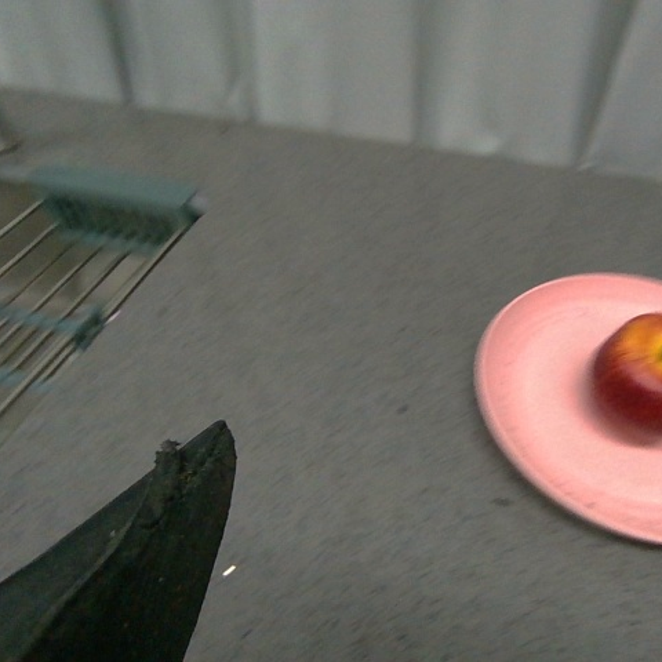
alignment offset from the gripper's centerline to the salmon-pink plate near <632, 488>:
Right: 0.137 m, down: 0.195 m
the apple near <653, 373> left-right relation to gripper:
Right
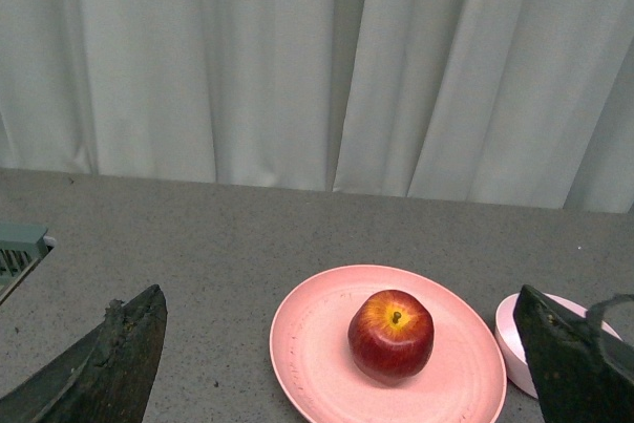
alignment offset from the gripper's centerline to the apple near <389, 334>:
Right: 0.072 m, down: 0.203 m
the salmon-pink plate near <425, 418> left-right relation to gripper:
Right
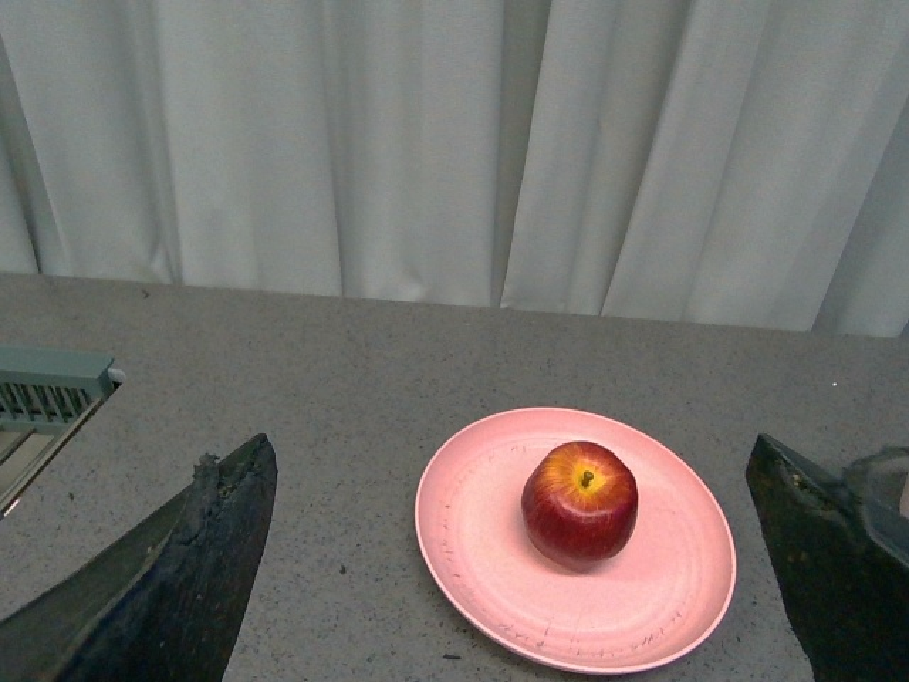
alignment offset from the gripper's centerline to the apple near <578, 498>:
Right: 0.072 m, down: 0.201 m
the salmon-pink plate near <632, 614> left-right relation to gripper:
Right
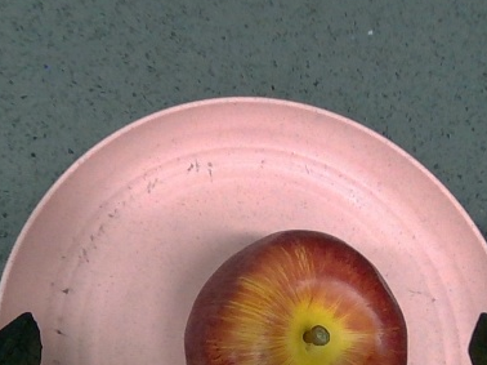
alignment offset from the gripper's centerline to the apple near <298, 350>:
Right: 0.021 m, down: 0.048 m
